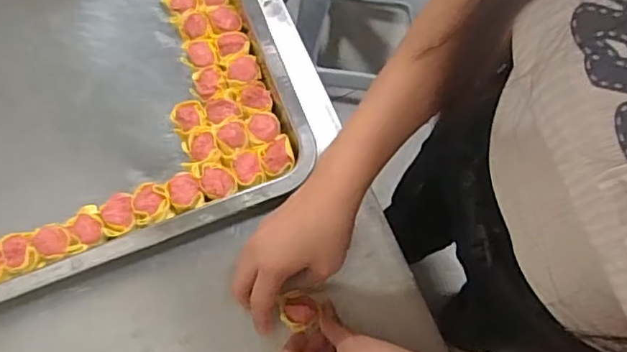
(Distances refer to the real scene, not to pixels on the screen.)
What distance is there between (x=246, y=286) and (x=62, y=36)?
330 mm

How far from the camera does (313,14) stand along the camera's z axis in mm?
1116

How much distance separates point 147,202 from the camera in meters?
0.503

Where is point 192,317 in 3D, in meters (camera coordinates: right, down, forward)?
(-0.107, 0.124, 0.504)

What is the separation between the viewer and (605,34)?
0.662 feet

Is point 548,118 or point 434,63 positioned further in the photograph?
point 434,63

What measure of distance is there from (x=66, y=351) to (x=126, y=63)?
0.278 meters

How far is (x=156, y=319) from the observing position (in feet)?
1.652

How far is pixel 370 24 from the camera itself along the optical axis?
142.1cm

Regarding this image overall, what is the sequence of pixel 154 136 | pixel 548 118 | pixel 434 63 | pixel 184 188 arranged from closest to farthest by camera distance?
1. pixel 548 118
2. pixel 434 63
3. pixel 184 188
4. pixel 154 136

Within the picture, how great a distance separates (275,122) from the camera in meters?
0.521

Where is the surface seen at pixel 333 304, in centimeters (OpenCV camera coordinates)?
(1.8, 11.4, 51.0)

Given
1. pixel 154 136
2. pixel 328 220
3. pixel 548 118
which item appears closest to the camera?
pixel 548 118

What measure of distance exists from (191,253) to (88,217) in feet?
0.315

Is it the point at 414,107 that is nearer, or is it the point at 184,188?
the point at 414,107

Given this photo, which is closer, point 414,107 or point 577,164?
point 577,164

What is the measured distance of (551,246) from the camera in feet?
1.049

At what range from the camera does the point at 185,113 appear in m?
0.524

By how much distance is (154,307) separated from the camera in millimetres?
507

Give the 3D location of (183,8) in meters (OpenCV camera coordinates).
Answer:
(-0.125, -0.161, 0.557)

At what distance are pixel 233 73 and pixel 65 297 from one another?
25.3 centimetres

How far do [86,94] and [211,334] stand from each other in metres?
0.265

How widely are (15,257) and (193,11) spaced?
276 mm
